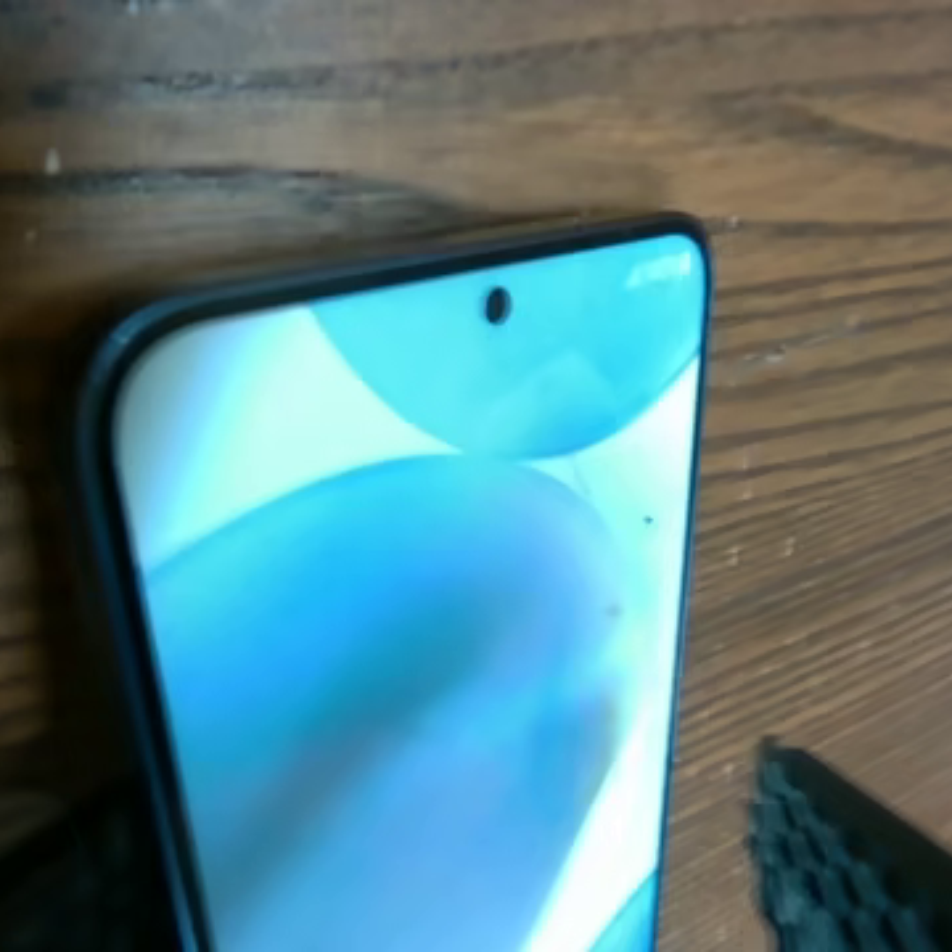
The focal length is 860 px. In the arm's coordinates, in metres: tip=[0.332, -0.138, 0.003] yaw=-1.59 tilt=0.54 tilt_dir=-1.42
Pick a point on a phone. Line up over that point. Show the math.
Phone: at (387, 435)
Spot straight below the gripper: (470, 766)
Error right in the image ≈ -0.008 m
Error up in the image ≈ 0.040 m
Image right, in the arm's axes = (cos(yaw), sin(yaw)) = (cos(-1.59), sin(-1.59)) = (-0.019, -1.000)
Image up, in the arm's axes = (-sin(yaw), cos(yaw)) = (1.000, -0.019)
Move = error right × image right + error up × image up = -0.008 × (-0.019, -1.000) + 0.040 × (1.000, -0.019) = (0.040, 0.007) m
Target = tip + move = (0.332, -0.138) + (0.040, 0.007) = (0.372, -0.131) m
Distance to move = √(0.040² + 0.007²) = 0.041 m
Lined up before the move (within 0.02 m)? 0.041 ≥ 0.02, so no
